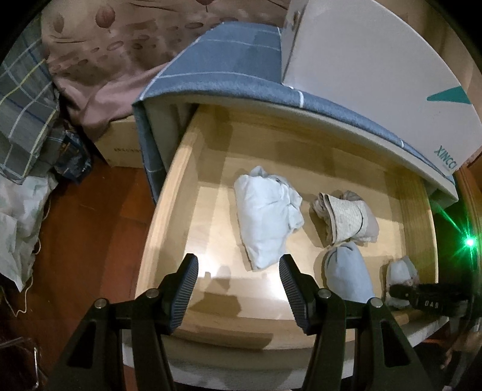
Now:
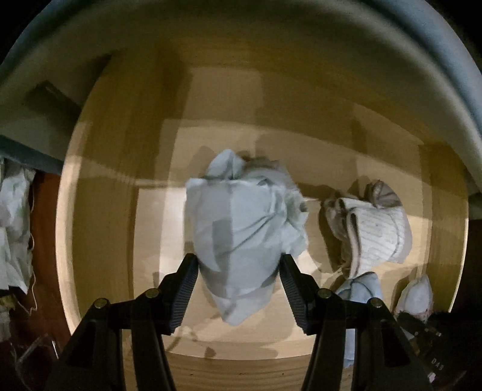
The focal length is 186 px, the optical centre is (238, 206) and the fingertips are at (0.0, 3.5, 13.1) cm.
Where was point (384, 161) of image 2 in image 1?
[354, 182]
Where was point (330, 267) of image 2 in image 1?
[320, 243]
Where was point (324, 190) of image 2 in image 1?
[312, 197]
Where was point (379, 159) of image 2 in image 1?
[350, 181]
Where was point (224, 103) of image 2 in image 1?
[253, 147]
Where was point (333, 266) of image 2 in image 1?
[322, 242]
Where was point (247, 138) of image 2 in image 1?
[267, 166]
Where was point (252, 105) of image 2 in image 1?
[269, 150]
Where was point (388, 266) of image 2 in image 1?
[368, 252]
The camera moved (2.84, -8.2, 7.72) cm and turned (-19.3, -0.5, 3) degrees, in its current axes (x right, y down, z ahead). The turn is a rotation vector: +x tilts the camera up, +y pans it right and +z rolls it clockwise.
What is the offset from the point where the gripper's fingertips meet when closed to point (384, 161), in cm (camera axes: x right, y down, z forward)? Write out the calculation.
Same point in image 1: (354, 182)
Lens distortion: too large to triangulate
Estimated depth ≈ 14.6 cm
Right of the camera ≈ 15.4 cm
Down from the camera ≈ -4.8 cm
From the fingertips = (right, down, depth) - fingertips = (15.4, -4.8, 14.6) - (0.0, 3.5, 13.1) = (15.4, -8.3, 1.5) cm
Between the fingers? no
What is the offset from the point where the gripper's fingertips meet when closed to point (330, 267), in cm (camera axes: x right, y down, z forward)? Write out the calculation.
Same point in image 1: (320, 243)
Lens distortion: significant, but it mostly cancels in the depth
With the camera's turn undone = (320, 243) rotated by (19.3, 0.5, -3) degrees = (322, 175)
Disparity in y = 175 - 267 = -92 px
Pixels from centre = 175 - 206 = -31 px
Depth = (focal length × move down - pixels from centre × move ahead) / disparity = (186 × (-8.2) - (-31) × 7.72) / (-92) = (-1525.2 - (-239.32)) / (-92) = -1285.88 / (-92) = 14.0 cm
Right of the camera ≈ 8.0 cm
Down from the camera ≈ 5.2 cm
From the fingertips = (right, down, depth) - fingertips = (8.0, 5.2, 14.0) - (0.0, 3.5, 13.1) = (8.0, 1.7, 0.9) cm
Between the fingers? no
